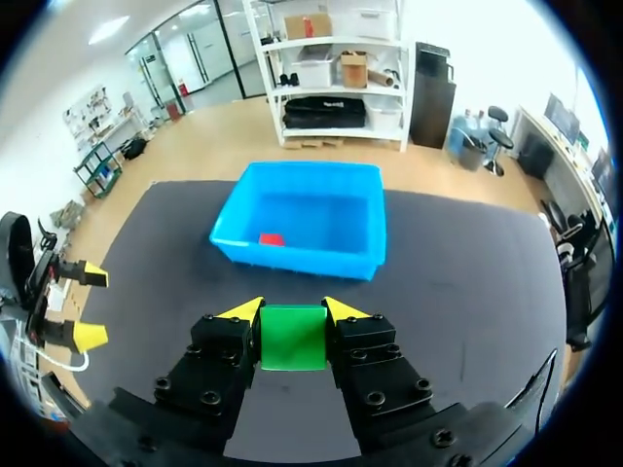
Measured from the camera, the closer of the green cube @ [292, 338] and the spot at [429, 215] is the green cube @ [292, 338].
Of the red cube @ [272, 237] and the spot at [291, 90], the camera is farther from the spot at [291, 90].
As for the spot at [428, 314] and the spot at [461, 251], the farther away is the spot at [461, 251].
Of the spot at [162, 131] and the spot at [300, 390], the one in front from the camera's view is the spot at [300, 390].
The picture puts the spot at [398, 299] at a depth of 10 in.
